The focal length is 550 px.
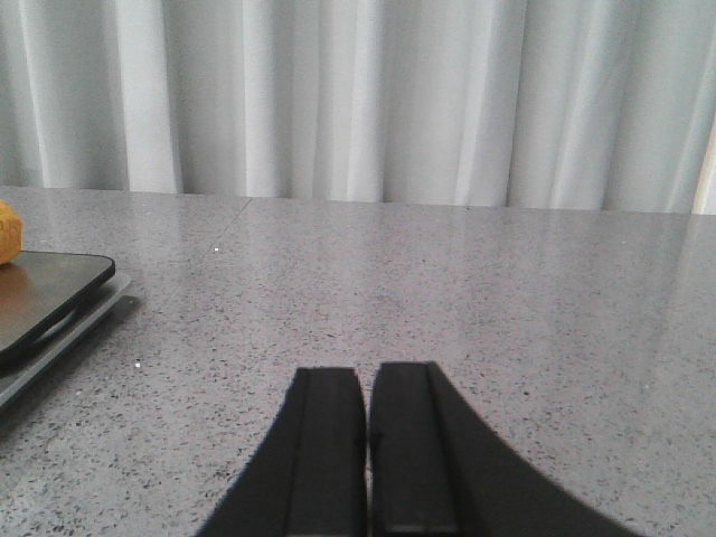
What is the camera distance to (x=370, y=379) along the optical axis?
31.9 cm

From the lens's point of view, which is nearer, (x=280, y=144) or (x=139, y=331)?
(x=139, y=331)

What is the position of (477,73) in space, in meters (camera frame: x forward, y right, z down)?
(0.654, 0.145, -0.215)

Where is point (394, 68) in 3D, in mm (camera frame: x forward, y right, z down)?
(665, 48, -225)

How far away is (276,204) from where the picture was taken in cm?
68.5

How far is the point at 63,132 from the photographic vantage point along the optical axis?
69.2 centimetres

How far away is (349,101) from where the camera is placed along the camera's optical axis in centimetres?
67.6

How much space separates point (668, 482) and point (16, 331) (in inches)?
12.63

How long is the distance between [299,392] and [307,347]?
0.259 metres

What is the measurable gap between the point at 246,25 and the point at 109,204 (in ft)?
0.860

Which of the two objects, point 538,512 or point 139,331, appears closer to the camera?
point 538,512

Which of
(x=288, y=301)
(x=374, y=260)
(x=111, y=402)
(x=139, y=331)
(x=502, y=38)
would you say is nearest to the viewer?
(x=111, y=402)

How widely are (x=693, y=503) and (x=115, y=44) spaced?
0.709 meters

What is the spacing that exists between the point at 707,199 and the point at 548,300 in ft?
1.327

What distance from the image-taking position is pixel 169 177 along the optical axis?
70.4cm

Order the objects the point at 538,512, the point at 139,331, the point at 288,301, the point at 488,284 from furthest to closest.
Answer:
the point at 488,284 → the point at 288,301 → the point at 139,331 → the point at 538,512

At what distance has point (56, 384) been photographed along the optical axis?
0.302m

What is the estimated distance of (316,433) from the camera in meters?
0.084

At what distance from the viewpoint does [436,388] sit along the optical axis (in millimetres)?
95

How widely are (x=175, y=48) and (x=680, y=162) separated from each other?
2.074ft

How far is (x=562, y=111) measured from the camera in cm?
67.6

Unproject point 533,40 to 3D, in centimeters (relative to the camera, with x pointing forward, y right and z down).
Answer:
(65.0, 20.9, -25.2)

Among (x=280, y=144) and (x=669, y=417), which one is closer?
(x=669, y=417)
